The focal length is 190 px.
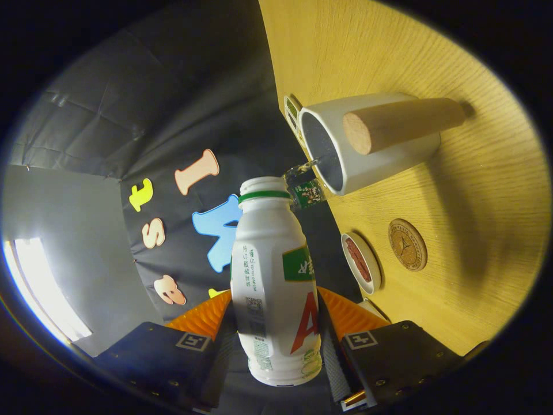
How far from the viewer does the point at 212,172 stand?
0.88 m

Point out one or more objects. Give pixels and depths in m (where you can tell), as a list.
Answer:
- white plastic bottle (275, 277): 0.095 m
- small white dish (363, 264)
- round brown coaster (406, 245): 0.188 m
- wooden table (482, 190)
- wooden handle (401, 124)
- white cup (368, 160): 0.092 m

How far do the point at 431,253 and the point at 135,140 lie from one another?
4.492 ft

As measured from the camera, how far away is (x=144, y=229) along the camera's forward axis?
960 millimetres

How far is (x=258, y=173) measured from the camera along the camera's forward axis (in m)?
0.83

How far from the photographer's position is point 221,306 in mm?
99

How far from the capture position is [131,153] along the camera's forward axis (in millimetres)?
914

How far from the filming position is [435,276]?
0.454 ft

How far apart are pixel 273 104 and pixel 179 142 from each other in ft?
1.86

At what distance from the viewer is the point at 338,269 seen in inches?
28.10

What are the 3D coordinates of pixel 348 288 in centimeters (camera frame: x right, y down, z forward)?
(30.7, 39.3, 69.4)

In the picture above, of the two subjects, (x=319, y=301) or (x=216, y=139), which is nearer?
(x=319, y=301)

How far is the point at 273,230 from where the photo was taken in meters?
0.10

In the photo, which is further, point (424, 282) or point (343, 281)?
point (343, 281)

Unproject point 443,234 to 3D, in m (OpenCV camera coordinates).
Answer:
(0.153, 0.026, 0.121)

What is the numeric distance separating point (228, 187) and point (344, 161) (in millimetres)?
809

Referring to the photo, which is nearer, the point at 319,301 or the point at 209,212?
the point at 319,301

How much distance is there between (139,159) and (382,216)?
1.34m
